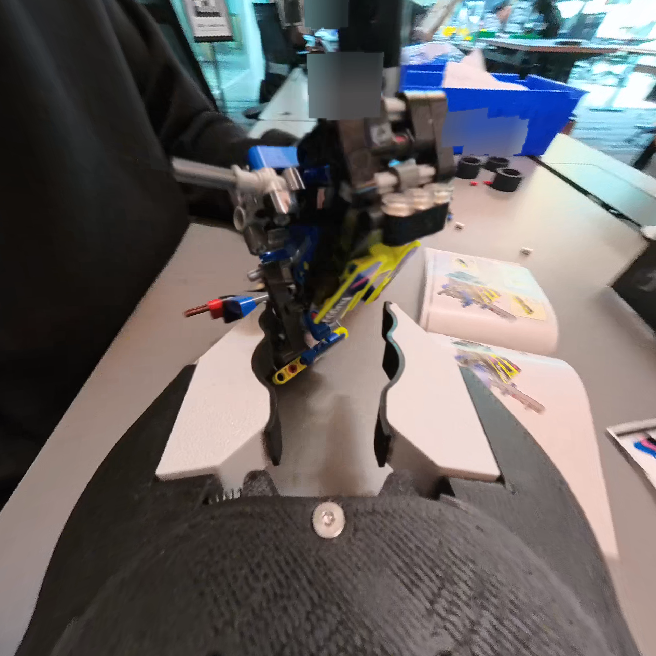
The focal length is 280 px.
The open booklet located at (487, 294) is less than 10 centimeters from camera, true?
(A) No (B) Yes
(A) No

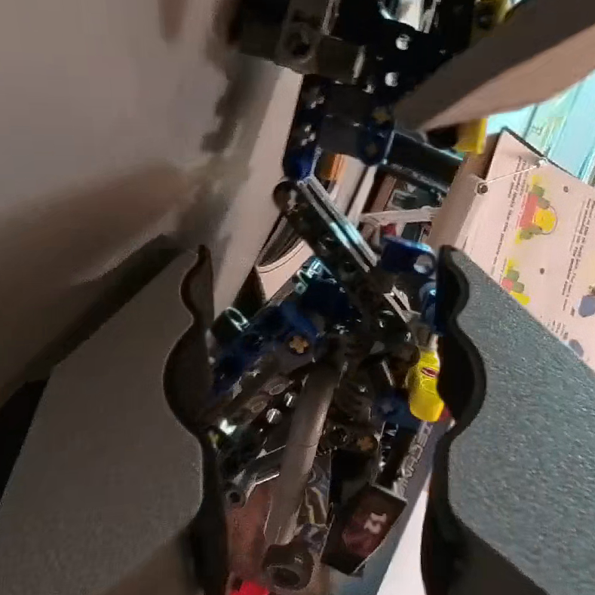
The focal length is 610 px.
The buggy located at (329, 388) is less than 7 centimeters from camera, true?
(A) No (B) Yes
(A) No

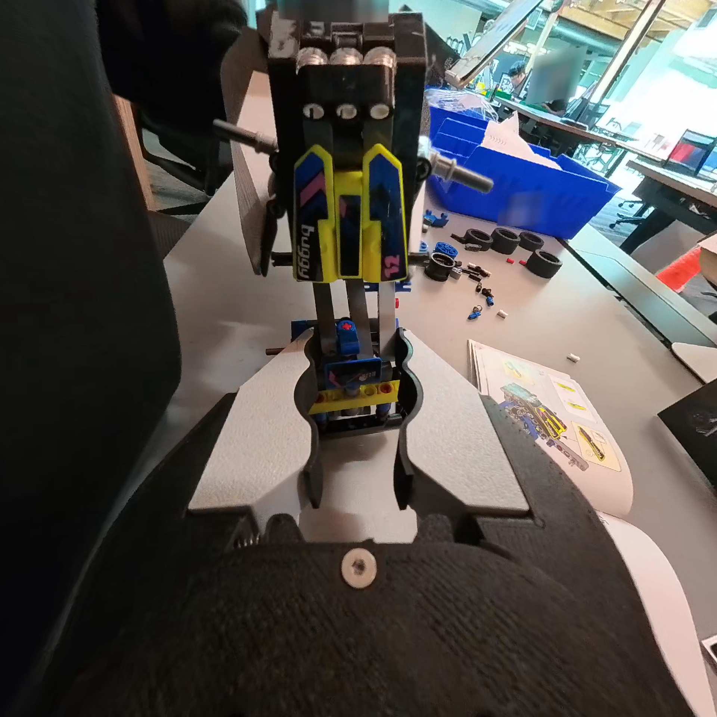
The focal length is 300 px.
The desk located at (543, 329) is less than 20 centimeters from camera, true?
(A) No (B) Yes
(A) No

